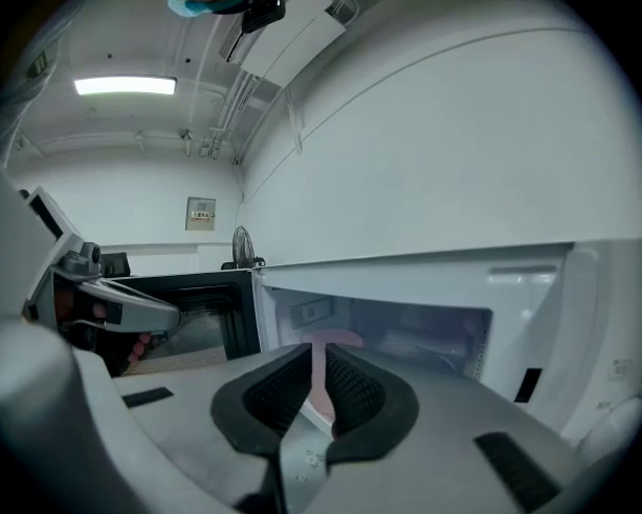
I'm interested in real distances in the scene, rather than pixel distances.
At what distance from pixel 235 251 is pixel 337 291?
169.6cm

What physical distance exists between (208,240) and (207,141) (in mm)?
1556

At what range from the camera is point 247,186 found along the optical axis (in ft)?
7.502

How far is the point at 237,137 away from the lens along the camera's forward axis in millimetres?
2003

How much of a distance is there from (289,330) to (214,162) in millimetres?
3112

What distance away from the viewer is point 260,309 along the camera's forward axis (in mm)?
246

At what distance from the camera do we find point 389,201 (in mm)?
734

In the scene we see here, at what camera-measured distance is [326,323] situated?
1.210ft

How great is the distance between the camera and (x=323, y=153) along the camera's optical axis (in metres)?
1.064

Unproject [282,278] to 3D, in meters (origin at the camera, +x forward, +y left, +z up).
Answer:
(0.196, 0.049, -0.027)

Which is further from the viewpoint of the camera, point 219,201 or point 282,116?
point 219,201

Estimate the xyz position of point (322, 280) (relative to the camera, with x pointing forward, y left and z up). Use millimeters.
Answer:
(141, -1, -21)

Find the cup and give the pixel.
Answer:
(333, 337)

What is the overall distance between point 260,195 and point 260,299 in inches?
78.48

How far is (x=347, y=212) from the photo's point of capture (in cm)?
92.9

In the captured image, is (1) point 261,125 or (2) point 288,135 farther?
(1) point 261,125

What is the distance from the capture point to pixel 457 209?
20.12 inches
